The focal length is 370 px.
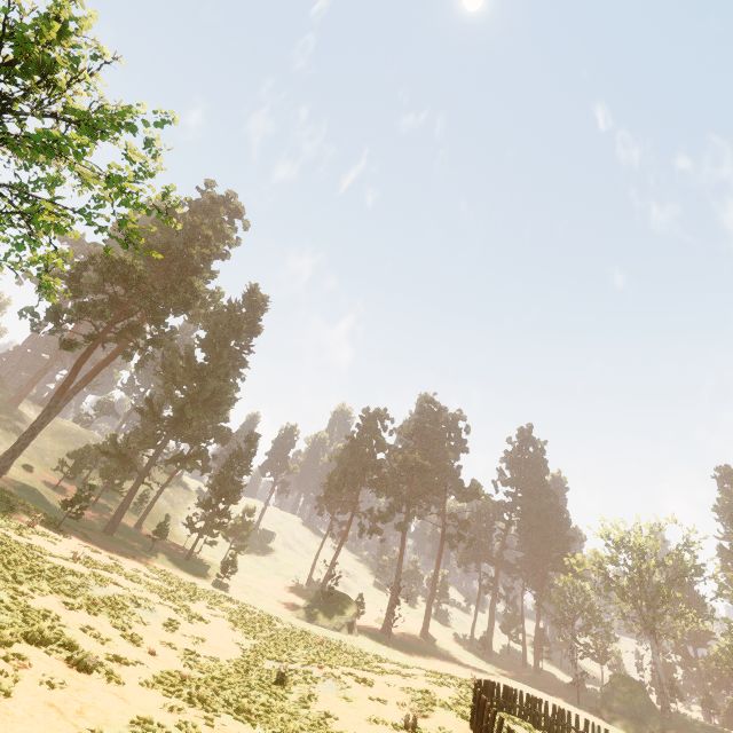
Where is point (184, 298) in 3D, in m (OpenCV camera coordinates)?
(-17.75, -6.66, 35.84)

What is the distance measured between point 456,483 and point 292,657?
4598 centimetres

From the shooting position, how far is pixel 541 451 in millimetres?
76625

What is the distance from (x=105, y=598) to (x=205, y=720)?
9.96 meters

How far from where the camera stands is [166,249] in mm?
37031

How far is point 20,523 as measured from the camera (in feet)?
71.6

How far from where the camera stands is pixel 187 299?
36.0 m

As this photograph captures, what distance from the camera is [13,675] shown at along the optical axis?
756 cm

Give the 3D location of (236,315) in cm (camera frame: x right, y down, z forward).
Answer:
(-1654, -648, 4662)

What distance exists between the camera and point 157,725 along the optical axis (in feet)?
26.5

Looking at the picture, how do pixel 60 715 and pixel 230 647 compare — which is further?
pixel 230 647

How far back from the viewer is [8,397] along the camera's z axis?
6412cm

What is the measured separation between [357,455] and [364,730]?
47.1 meters

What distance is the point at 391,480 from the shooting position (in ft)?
201

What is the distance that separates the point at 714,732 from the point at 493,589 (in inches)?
1175

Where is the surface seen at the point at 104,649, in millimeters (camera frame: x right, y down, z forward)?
(-8312, 9003, 11641)

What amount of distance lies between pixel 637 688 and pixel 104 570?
58.1 m

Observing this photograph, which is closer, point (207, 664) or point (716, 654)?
point (207, 664)

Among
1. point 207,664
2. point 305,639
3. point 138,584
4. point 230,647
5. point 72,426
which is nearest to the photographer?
point 207,664

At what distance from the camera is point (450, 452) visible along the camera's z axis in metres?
60.7

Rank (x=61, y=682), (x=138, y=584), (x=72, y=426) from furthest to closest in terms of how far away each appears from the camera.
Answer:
(x=72, y=426) → (x=138, y=584) → (x=61, y=682)

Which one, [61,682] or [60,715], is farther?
[61,682]

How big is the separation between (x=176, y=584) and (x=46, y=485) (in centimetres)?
3052
